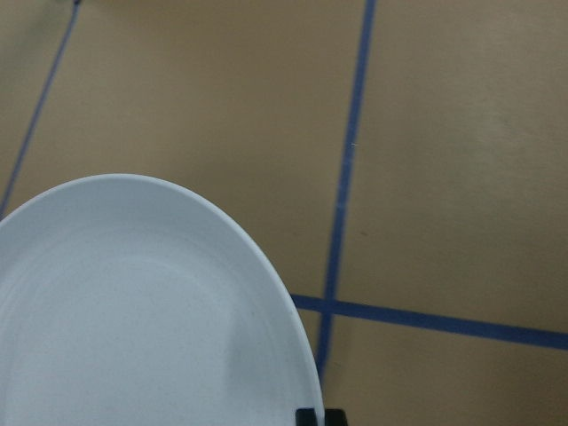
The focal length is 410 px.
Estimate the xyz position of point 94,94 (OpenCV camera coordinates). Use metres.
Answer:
(-0.215, -0.133, 0.464)

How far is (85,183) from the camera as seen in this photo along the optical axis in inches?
7.72

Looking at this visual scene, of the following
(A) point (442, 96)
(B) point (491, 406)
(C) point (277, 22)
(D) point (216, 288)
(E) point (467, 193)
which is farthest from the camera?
(C) point (277, 22)

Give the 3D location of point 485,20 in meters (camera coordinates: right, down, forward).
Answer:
(0.164, -0.156, 0.333)

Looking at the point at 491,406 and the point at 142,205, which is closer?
the point at 142,205

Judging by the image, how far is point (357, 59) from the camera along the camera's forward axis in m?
0.37

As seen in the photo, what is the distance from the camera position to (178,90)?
42.4cm

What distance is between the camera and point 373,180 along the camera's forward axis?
331 mm

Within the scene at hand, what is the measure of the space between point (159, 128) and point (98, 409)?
11.30 inches

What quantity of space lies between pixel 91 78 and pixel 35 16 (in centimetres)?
16.3

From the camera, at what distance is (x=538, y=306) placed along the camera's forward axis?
0.858ft

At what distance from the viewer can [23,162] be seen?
0.47 m

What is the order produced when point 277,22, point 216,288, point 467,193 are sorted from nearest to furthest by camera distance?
point 216,288 < point 467,193 < point 277,22

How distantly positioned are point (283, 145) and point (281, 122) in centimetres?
2.4

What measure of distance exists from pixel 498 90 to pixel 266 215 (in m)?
0.21

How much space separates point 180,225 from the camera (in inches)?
7.60

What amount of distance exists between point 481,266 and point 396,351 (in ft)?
0.27

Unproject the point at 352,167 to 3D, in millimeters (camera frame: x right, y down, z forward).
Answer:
(56, -37, 341)

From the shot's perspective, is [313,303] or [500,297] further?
[313,303]

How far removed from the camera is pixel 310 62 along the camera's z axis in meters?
0.39

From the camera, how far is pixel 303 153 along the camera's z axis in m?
0.36

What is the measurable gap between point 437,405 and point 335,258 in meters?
0.12

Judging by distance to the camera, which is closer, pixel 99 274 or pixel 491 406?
pixel 99 274
